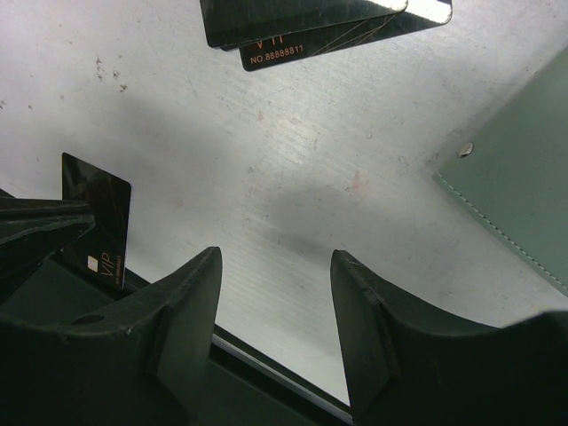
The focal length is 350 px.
1. Give the position of the black credit card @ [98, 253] in the camera frame (x right, y forward, z up), in inches.
(-5.0, 9.4, -1.1)
